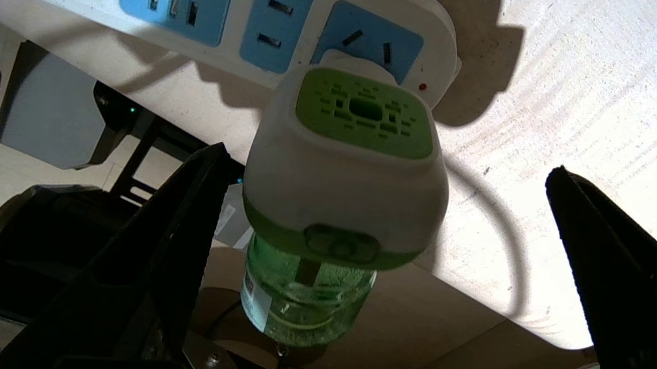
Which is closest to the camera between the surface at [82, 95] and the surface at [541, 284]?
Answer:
The surface at [541, 284].
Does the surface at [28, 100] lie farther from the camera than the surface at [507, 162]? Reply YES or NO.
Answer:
YES.
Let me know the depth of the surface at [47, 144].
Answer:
Around 871 mm.
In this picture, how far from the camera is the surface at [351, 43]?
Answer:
Around 148 mm.
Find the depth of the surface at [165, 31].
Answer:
Around 151 mm.
